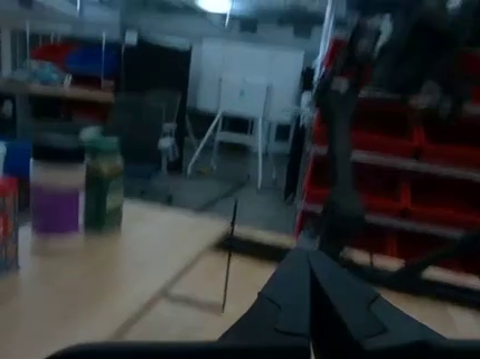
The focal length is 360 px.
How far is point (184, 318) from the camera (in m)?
0.549
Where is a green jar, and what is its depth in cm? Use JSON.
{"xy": [104, 162], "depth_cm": 40.0}
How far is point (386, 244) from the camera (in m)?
2.148
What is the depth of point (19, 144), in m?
2.837
